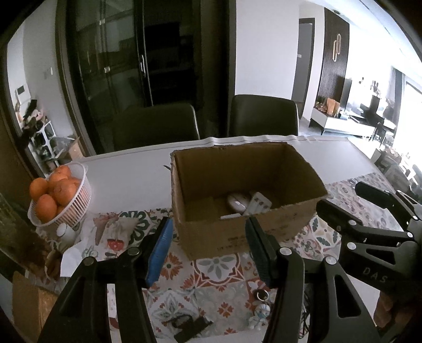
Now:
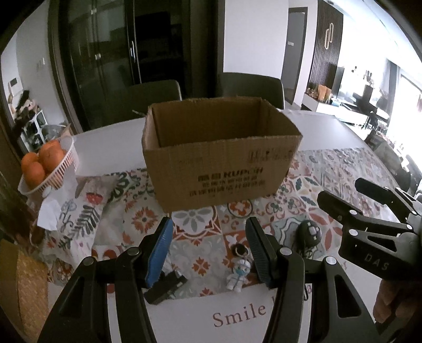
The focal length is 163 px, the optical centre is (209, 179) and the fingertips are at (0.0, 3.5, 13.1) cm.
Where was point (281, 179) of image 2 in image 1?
[302, 226]
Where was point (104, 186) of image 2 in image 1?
[124, 230]
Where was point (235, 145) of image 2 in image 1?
[268, 214]
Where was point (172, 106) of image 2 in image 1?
[195, 153]
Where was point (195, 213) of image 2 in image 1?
[218, 261]
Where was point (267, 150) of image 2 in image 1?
[295, 212]
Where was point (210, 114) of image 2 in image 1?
[234, 160]
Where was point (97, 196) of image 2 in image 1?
[119, 243]
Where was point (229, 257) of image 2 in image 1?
[251, 301]
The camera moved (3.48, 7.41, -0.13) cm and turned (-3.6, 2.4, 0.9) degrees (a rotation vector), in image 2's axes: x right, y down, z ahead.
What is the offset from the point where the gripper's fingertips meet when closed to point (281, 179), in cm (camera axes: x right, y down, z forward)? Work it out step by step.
Same point in image 1: (302, 226)
Lens distortion: too large to triangulate
Depth by eye ~ 28.0 cm
Right of the camera ~ 13.4 cm
Down from the camera ~ 0.0 cm
From the fingertips = (right, down, depth) - fingertips = (13.4, 0.0, 28.0) - (0.0, 3.5, 13.1) = (13.4, -3.5, 14.9) cm
Between the fingers? no
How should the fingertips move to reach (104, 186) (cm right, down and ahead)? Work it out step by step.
Same point in image 1: (124, 230)
Lens distortion: too large to triangulate
Depth by eye ~ 28.7 cm
Right of the camera ~ -21.7 cm
Down from the camera ~ 1.4 cm
From the fingertips = (right, down, depth) - fingertips = (-21.7, 1.4, 28.7) - (0.0, 3.5, 13.1) = (-21.7, -2.1, 15.6) cm
Between the fingers? no
